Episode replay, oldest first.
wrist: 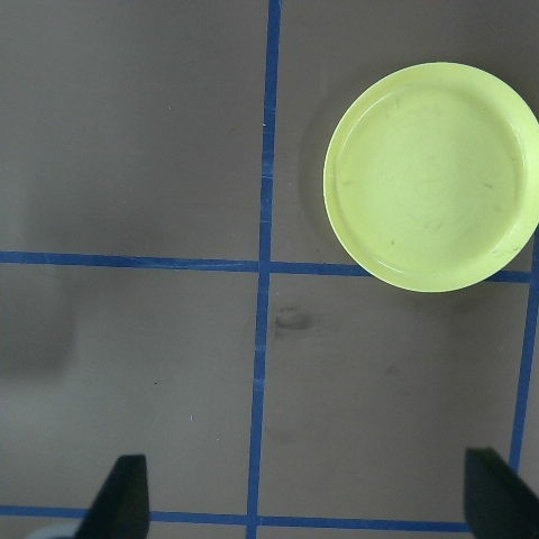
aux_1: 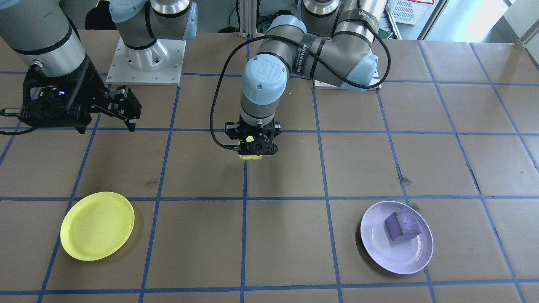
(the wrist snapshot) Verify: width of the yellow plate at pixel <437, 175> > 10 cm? yes
